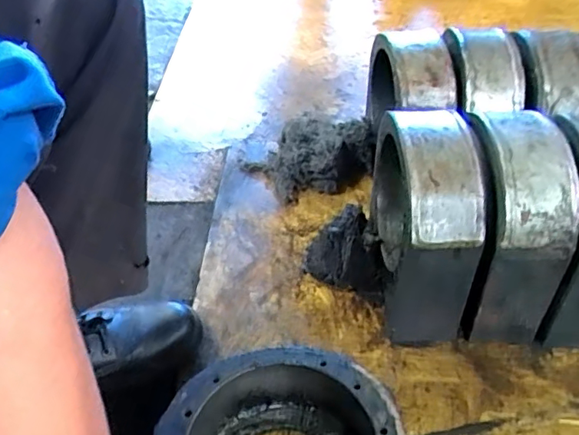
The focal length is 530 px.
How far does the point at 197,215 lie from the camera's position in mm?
886

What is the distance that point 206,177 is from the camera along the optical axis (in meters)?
0.96

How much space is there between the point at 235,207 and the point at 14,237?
66.4cm

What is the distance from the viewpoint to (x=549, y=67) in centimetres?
75.3

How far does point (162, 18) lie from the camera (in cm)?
154.0

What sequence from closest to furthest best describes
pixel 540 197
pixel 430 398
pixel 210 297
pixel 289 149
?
pixel 540 197 → pixel 430 398 → pixel 210 297 → pixel 289 149

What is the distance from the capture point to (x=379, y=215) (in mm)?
746

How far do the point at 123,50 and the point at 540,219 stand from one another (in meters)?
0.43

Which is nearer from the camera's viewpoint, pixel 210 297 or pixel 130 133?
pixel 130 133

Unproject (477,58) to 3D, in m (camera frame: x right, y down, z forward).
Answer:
(0.268, -0.227, 0.763)

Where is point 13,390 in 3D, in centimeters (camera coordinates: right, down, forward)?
(-11.8, 7.4, 22.8)

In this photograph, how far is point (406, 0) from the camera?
150.7cm

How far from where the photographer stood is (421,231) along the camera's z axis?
56.2 cm

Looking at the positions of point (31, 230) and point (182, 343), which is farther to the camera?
point (182, 343)

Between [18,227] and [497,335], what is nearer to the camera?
[18,227]

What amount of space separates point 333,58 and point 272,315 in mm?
813

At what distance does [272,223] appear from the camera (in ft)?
2.81

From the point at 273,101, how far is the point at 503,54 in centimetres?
53.9

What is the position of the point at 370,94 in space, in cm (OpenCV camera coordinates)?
(14.0, -21.1, 92.2)

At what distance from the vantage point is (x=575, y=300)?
2.011 ft

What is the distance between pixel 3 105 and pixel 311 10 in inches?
60.99

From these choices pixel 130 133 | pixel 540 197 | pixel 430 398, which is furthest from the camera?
pixel 430 398

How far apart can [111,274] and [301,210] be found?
1.198 feet
